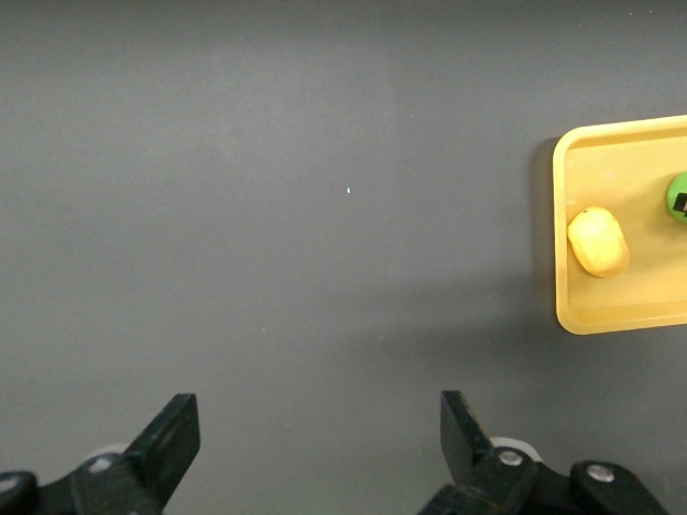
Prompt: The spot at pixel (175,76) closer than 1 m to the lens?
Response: yes

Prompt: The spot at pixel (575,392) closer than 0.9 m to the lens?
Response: yes

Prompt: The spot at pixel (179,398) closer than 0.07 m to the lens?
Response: no

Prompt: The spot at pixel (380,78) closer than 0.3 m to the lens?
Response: no

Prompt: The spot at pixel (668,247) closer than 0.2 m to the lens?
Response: no

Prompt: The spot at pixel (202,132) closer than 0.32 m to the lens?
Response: no

